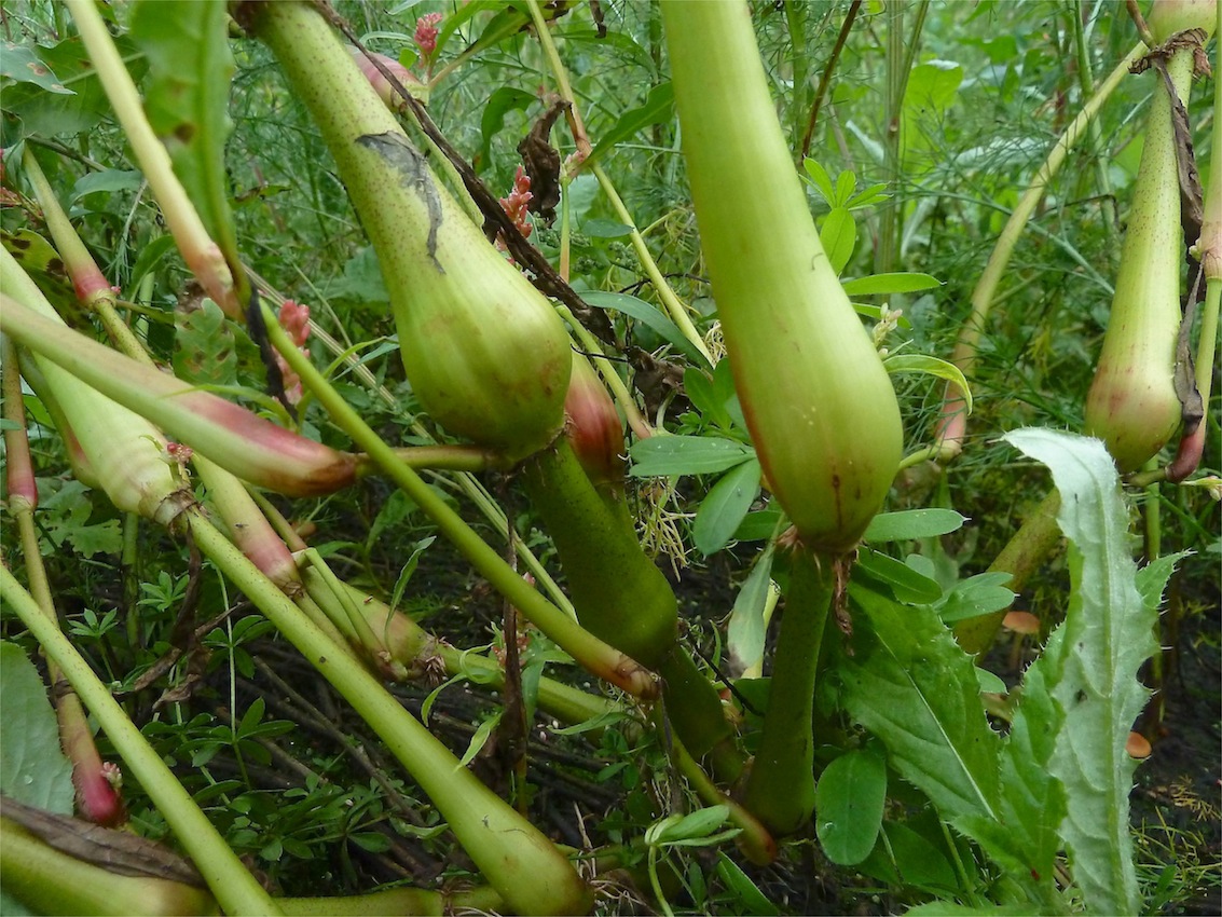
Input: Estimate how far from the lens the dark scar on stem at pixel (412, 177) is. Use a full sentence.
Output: The distance between the lens and the dark scar on stem at pixel (412, 177) is 0.199 m.
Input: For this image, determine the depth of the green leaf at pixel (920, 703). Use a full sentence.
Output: The distance between the lens and the green leaf at pixel (920, 703) is 0.240 m.
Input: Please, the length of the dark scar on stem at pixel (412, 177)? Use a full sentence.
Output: The overall length of the dark scar on stem at pixel (412, 177) works out to 0.025 m.
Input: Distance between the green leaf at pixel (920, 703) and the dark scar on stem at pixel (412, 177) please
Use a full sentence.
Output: The vector from the green leaf at pixel (920, 703) to the dark scar on stem at pixel (412, 177) has a length of 0.141 m.
